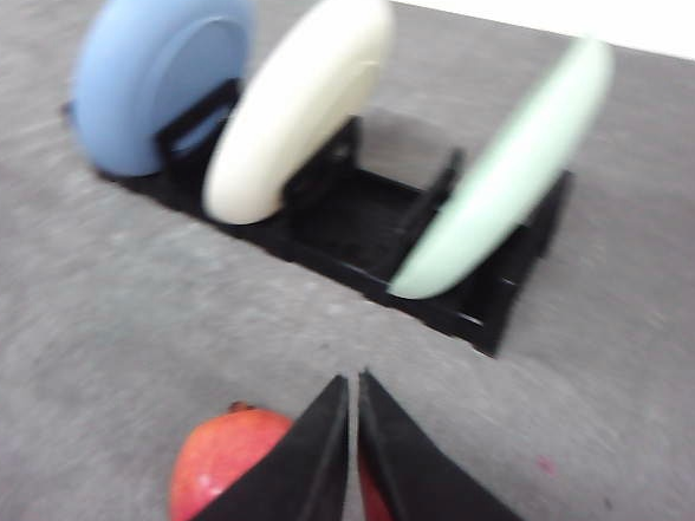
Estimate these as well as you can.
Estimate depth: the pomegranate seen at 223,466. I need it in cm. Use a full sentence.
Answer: The range from the camera to the pomegranate seen at 223,466 is 25.0 cm.
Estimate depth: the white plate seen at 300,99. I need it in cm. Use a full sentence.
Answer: The range from the camera to the white plate seen at 300,99 is 31.9 cm.
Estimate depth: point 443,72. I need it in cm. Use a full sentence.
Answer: The range from the camera to point 443,72 is 61.8 cm.
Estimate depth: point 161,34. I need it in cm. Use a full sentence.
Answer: The range from the camera to point 161,34 is 35.7 cm.
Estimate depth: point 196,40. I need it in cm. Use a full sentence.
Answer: The range from the camera to point 196,40 is 39.5 cm.
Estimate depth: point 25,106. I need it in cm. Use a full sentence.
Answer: The range from the camera to point 25,106 is 59.9 cm.
